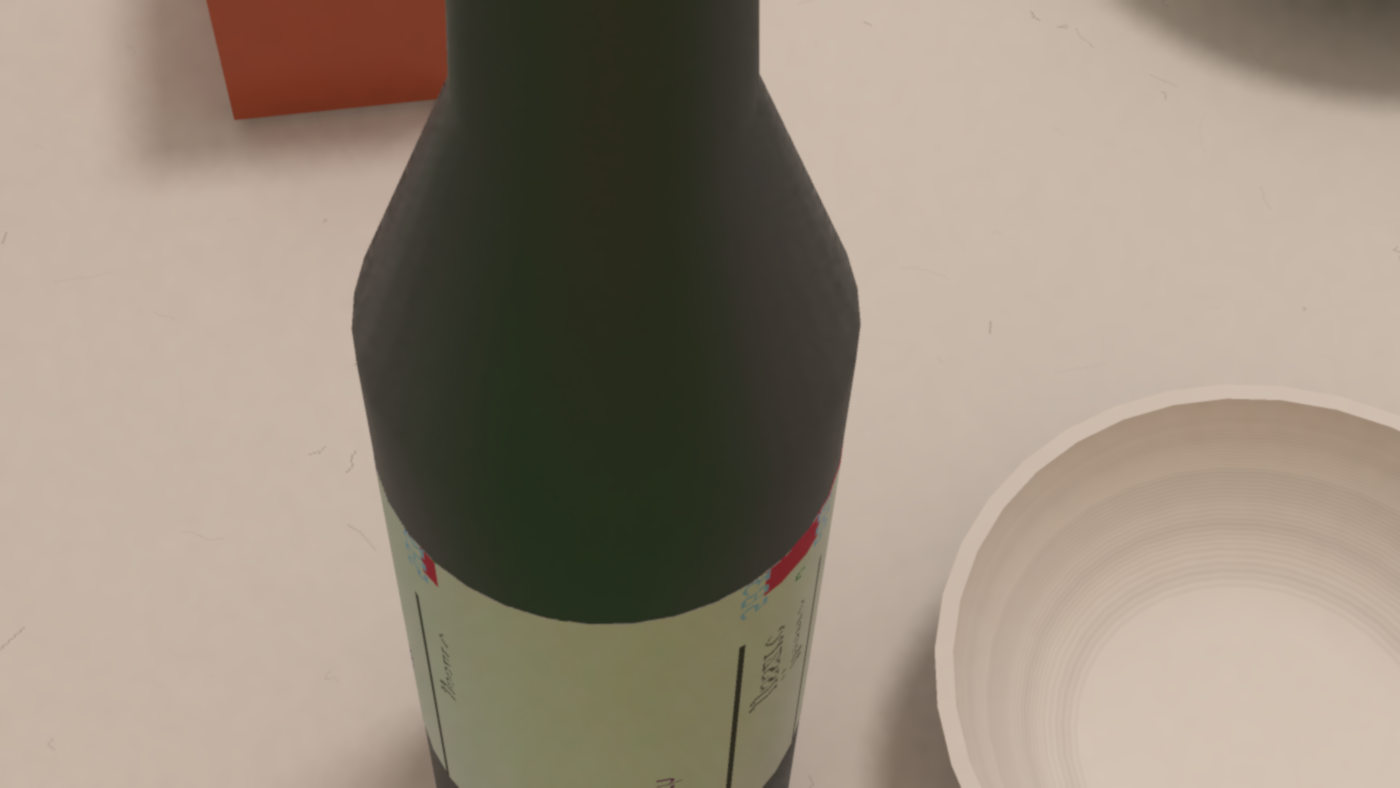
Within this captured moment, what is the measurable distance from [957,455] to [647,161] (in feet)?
0.69

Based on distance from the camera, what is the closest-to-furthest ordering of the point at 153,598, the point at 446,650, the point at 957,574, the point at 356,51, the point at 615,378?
the point at 615,378 → the point at 446,650 → the point at 957,574 → the point at 153,598 → the point at 356,51

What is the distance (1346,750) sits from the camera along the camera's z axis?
37.4 centimetres

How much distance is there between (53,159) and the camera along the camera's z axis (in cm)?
44.1

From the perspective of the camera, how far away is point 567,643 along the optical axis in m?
0.26

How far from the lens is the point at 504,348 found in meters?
0.23

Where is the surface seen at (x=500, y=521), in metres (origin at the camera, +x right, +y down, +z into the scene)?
(-0.022, 0.014, 0.243)

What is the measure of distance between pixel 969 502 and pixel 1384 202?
0.12m

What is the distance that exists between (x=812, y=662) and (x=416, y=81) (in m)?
0.15

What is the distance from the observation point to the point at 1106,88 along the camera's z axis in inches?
18.10

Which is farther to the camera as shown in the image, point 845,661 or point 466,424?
point 845,661

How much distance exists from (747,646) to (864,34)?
0.22 metres

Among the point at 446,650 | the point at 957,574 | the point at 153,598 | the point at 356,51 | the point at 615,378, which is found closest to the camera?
the point at 615,378

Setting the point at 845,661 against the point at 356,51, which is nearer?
the point at 845,661

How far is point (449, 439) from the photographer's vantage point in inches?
9.41

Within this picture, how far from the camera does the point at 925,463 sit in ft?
1.34

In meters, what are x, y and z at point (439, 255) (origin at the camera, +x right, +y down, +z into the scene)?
(-0.027, -0.015, 0.228)

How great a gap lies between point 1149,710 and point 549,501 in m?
0.17

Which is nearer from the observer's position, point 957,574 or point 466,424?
point 466,424

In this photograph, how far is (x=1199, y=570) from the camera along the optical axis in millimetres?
391

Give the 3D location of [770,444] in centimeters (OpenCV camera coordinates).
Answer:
(0.8, 0.6, 24.2)

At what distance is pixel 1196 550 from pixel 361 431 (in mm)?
155

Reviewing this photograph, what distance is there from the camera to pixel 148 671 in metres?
0.38
